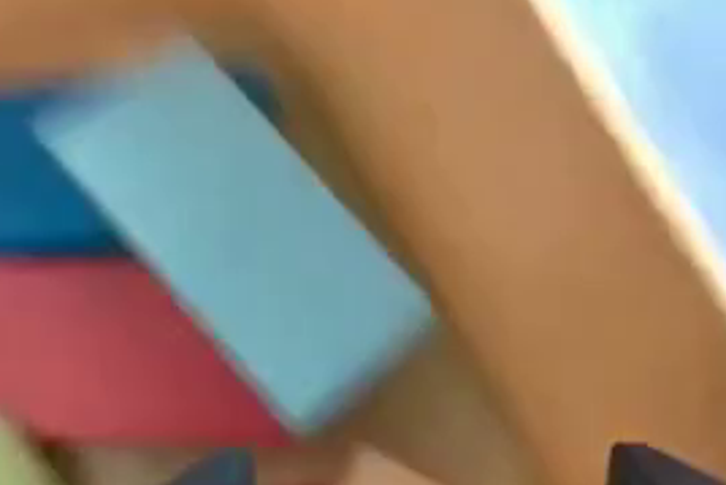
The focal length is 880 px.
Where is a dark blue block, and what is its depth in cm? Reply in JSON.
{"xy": [9, 209], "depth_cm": 13.3}
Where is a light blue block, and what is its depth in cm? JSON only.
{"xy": [280, 275], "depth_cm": 12.5}
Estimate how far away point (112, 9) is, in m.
0.147
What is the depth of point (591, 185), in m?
0.111
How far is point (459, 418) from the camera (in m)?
0.152
